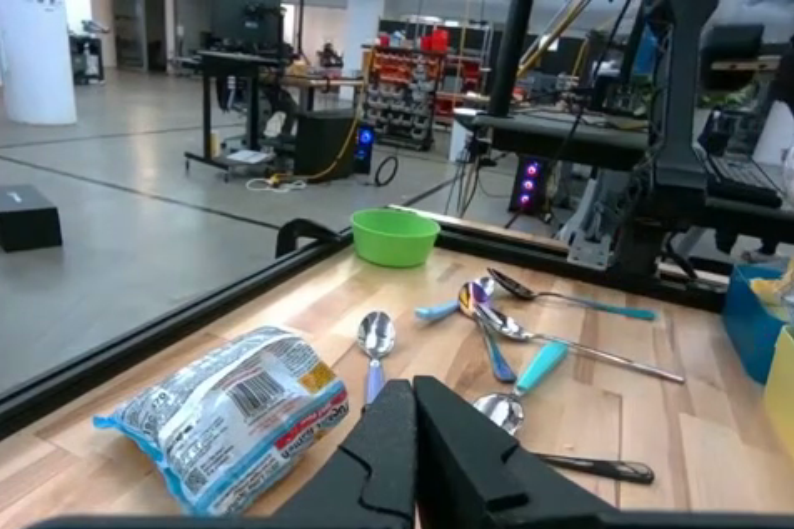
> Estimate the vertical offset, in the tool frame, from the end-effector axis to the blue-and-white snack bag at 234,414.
Down 10.5 cm.
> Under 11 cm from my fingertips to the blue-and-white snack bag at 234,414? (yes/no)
No.
